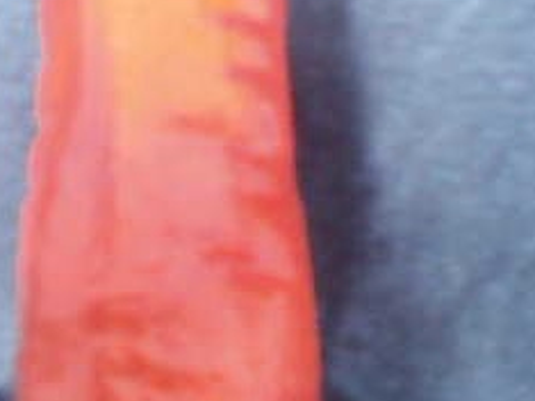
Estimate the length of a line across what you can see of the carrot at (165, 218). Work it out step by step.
Real size ≈ 3.1 cm
Endpoints: (21, 218), (303, 218)
Size in pixels = 303 − 21 = 282 px
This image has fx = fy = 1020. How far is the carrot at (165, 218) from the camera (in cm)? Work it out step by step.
Depth = focal length × real size ÷ size in pixels = 1020 × 3.1 ÷ 282 = 11.2 cm
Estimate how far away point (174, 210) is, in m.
0.104
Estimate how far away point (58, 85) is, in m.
0.114
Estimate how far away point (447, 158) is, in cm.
13.5
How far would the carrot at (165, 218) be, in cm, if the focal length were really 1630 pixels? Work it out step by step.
Depth = focal length × real size ÷ size in pixels = 1630 × 3.1 ÷ 282 = 17.9 cm
